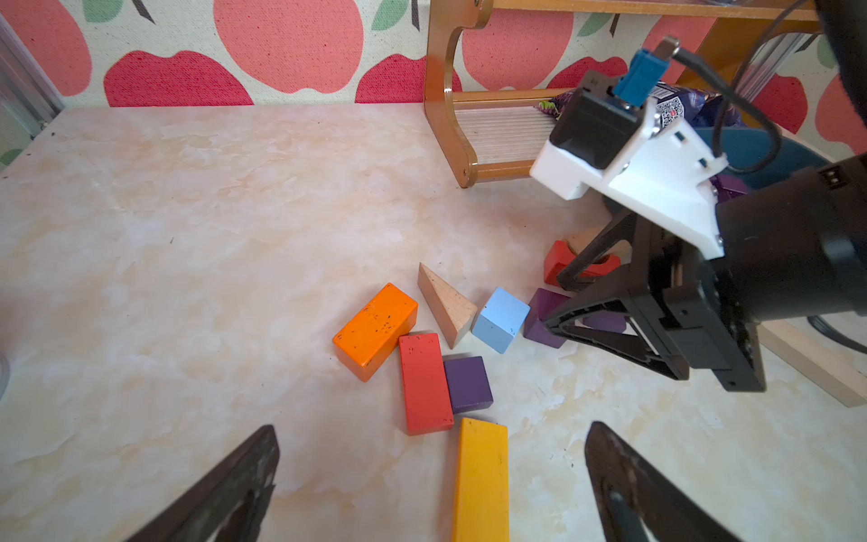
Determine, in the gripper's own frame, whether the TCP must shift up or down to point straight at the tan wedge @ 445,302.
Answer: down
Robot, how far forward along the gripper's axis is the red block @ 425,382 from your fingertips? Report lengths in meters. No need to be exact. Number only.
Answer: 0.09
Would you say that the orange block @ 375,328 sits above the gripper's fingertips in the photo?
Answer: yes
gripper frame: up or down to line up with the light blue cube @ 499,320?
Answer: down
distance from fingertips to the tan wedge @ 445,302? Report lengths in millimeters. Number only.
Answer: 135
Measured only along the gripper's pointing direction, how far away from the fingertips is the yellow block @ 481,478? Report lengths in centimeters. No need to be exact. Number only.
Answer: 4
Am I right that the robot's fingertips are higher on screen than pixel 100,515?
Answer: yes
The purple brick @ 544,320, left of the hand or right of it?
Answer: right
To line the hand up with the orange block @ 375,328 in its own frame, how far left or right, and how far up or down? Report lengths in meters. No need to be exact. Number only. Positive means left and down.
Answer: 0.04, 0.04
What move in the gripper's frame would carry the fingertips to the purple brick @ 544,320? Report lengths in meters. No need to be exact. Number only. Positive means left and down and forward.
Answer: -0.09, 0.05, 0.12
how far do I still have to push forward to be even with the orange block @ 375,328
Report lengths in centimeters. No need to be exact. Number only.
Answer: 11
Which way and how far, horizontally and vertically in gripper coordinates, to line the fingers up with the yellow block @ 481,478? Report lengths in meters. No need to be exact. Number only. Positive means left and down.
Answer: -0.03, 0.09
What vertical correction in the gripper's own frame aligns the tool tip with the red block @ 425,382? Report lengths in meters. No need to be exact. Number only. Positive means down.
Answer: 0.07
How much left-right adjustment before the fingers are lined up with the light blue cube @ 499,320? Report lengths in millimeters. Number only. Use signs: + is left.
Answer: -53
